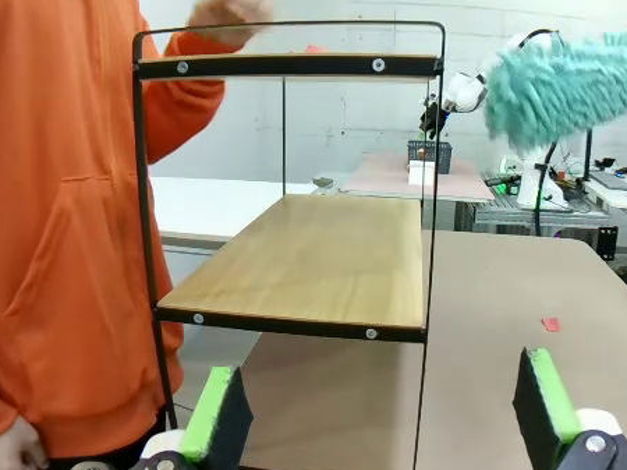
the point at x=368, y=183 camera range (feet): 6.8
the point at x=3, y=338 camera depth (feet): 1.5
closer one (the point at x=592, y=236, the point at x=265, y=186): point at x=265, y=186
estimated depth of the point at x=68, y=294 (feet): 1.7
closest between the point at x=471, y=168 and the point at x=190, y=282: point at x=190, y=282
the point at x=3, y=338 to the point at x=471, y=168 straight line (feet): 7.7
